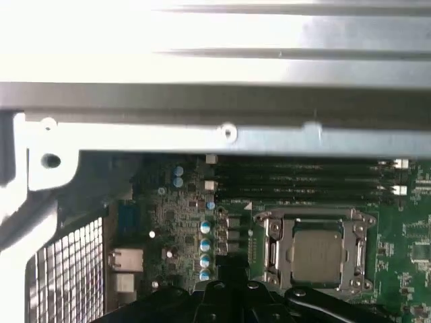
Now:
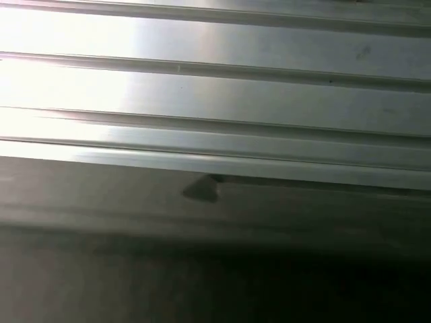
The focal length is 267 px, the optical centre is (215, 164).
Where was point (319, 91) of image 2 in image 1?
[394, 65]
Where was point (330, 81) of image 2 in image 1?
[403, 58]
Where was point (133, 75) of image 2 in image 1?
[251, 59]
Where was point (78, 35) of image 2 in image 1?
[209, 29]
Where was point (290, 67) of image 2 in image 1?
[372, 48]
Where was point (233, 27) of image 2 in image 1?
[328, 18]
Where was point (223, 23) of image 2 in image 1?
[321, 15]
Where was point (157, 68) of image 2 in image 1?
[270, 53]
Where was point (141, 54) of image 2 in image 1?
[258, 43]
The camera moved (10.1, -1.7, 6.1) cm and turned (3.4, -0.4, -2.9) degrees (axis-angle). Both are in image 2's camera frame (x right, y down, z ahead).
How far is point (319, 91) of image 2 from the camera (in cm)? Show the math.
Same point in image 1: (394, 65)
Lens distortion: small
Corrected for the turn = (394, 65) rotated by (-3.4, 0.4, 2.9) degrees = (398, 91)
Shift in x = 398 − 319 = 79 px
Pixels from centre = 398 − 215 = 183 px
Depth = (focal length × move right − pixels from centre × move ahead) / shift = (267 × 10.1 − 183 × 6.1) / 79 = (2696.7 − 1116.3) / 79 = 1580.4 / 79 = 20.0 cm
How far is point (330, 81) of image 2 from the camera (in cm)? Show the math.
Same point in image 1: (403, 58)
Lens distortion: small
Corrected for the turn = (403, 58) rotated by (-3.4, 0.4, 2.9) degrees = (407, 85)
Shift in x = 407 − 330 = 77 px
Pixels from centre = 407 − 215 = 192 px
Depth = (focal length × move right − pixels from centre × move ahead) / shift = (267 × 10.1 − 192 × 6.1) / 77 = (2696.7 − 1171.2) / 77 = 1525.5 / 77 = 19.8 cm
